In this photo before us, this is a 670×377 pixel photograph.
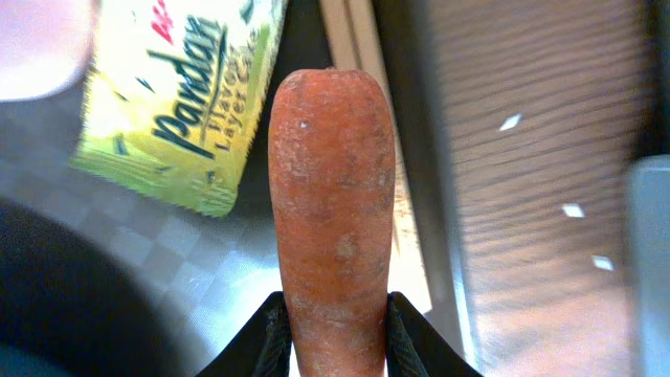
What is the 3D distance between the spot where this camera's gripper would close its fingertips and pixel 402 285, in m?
0.046

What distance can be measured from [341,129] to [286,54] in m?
0.062

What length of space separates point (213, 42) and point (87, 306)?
0.104m

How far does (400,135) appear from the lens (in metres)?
0.122

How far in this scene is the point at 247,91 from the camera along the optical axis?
0.104 metres

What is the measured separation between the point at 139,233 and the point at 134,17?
0.228ft

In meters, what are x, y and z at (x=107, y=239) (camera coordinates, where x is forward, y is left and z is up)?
(0.118, 0.081, -0.018)

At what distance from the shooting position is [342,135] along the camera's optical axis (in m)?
0.064

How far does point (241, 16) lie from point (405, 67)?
0.184 ft

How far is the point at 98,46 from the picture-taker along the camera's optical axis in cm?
10.1

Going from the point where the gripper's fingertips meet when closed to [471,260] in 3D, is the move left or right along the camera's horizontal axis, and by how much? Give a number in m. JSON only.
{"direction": "right", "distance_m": 0.054}

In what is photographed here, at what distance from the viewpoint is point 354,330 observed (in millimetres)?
75

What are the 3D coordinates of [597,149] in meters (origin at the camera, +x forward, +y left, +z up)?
(0.129, -0.100, 0.015)

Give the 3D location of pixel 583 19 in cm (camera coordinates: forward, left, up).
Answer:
(12.0, -8.8, 6.1)

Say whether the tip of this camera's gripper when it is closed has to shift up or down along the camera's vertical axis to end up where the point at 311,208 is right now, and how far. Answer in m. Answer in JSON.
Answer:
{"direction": "up", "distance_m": 0.030}

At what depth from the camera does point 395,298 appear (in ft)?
0.289

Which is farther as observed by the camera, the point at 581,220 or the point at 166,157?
the point at 581,220

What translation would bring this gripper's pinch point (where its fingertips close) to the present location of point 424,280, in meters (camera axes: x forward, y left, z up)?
(0.037, -0.035, -0.002)

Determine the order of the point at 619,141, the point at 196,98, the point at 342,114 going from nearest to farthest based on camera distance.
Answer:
the point at 342,114, the point at 196,98, the point at 619,141

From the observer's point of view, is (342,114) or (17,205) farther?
(17,205)

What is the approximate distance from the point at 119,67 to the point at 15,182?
0.055 meters

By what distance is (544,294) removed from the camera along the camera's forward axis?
0.139 meters

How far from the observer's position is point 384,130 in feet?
0.225

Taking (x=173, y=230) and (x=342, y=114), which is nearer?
(x=342, y=114)

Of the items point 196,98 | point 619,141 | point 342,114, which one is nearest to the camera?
point 342,114

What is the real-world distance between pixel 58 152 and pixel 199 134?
0.050 m

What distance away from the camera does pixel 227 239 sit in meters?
0.121
